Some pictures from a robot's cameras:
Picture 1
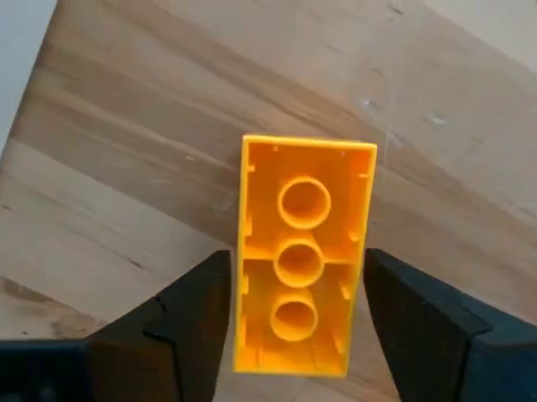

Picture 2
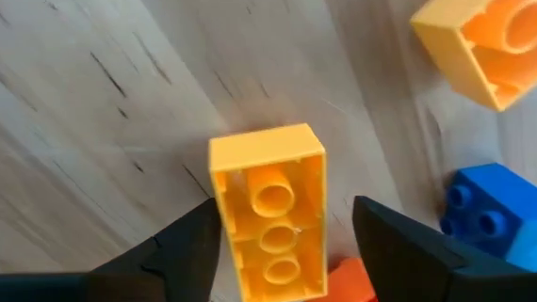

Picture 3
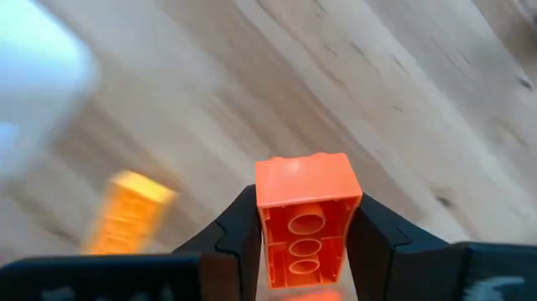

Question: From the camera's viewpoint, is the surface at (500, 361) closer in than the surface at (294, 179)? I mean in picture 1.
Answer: yes

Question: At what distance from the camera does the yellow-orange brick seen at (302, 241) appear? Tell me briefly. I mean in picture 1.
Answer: Estimated at 9 cm.

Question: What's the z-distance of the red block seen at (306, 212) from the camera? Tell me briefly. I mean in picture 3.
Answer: 8 cm, roughly.

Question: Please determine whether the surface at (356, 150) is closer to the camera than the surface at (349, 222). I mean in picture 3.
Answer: no

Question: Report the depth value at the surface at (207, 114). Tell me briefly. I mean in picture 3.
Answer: Maybe 18 cm.

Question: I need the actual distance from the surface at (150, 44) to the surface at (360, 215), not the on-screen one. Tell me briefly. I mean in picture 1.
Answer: Just about 7 cm.

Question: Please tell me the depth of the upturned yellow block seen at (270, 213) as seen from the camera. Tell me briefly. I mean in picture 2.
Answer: Around 9 cm.

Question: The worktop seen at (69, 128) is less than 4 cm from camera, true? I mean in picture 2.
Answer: no

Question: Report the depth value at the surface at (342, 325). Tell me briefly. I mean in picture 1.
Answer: The surface at (342, 325) sits about 10 cm away.

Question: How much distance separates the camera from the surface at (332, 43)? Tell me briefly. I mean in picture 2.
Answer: Close to 10 cm.

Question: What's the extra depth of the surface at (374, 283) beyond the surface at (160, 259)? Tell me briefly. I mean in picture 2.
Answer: Looks like 3 cm.

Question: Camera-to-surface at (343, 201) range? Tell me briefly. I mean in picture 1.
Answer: Roughly 9 cm from the viewpoint.

